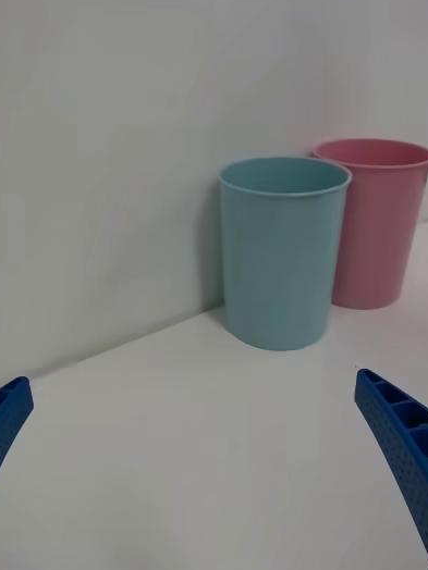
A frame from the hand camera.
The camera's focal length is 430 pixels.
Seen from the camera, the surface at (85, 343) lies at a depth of 58 cm.
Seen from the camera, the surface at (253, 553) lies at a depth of 36 cm.
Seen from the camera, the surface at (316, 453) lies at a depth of 45 cm.
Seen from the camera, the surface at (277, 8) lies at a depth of 52 cm.
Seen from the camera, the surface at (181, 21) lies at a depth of 47 cm.
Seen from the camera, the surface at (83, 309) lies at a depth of 55 cm.
